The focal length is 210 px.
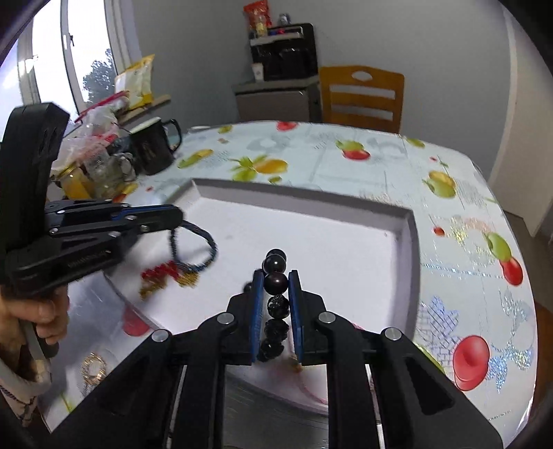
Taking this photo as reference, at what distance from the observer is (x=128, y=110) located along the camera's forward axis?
0.734 metres

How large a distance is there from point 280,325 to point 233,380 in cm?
7.5

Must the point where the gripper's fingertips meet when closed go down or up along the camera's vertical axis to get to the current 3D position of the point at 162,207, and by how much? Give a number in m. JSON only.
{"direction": "up", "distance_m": 0.052}

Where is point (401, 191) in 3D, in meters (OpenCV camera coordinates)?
(0.184, -0.050, 0.263)

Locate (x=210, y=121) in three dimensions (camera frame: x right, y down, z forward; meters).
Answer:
(-0.426, -0.705, 1.264)

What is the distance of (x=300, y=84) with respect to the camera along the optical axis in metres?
0.824

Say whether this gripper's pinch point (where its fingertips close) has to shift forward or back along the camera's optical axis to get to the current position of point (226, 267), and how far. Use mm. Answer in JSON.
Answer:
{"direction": "forward", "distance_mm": 83}

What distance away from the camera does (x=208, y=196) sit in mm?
301

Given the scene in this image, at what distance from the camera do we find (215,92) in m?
1.211

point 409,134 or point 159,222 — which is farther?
point 409,134

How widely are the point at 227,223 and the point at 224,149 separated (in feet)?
0.821

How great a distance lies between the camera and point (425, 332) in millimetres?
131

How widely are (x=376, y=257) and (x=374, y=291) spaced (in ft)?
0.124

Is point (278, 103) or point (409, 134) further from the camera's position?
point (409, 134)

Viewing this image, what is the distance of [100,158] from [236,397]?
2.063 ft

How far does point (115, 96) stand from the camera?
25.35 inches

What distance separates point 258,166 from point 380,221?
8.98 inches

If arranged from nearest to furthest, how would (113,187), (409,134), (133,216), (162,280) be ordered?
(133,216) < (162,280) < (113,187) < (409,134)

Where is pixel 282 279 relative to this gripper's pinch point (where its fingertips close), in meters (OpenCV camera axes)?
(0.004, -0.006, -0.010)

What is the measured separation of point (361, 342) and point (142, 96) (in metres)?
1.153

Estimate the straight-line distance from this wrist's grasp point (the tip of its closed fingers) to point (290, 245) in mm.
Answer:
94

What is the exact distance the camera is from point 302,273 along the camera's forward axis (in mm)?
195

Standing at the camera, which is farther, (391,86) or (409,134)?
(409,134)

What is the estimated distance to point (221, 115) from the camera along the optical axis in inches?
52.48

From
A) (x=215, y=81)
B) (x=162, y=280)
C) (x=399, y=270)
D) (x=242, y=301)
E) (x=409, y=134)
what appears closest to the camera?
(x=242, y=301)

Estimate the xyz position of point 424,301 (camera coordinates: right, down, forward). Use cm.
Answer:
(13.9, 6.9, 15.1)

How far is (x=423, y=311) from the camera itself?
14.5 cm
